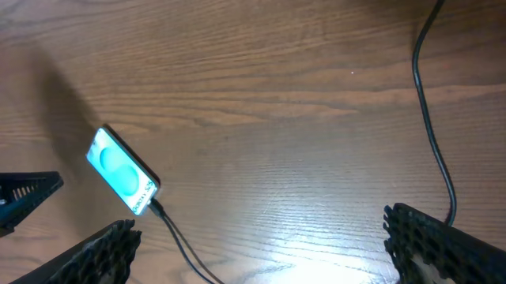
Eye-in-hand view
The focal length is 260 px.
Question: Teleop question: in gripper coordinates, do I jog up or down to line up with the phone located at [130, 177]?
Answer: down

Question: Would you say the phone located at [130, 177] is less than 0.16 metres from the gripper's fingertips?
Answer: no

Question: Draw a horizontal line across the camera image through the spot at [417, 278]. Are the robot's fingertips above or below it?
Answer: above

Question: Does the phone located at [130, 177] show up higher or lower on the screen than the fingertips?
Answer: higher

